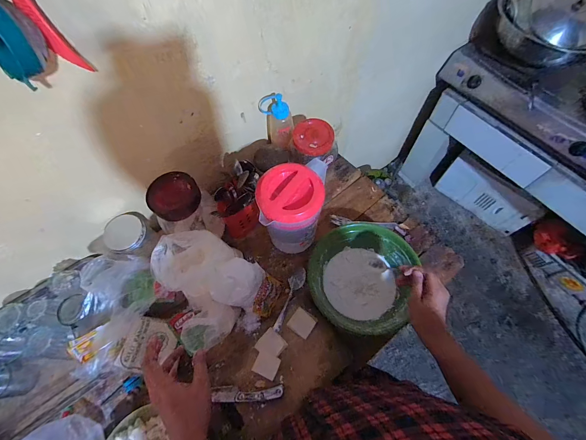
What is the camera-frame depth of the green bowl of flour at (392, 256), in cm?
64.6
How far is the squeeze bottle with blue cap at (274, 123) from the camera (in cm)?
72.7
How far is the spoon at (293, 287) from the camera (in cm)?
65.2
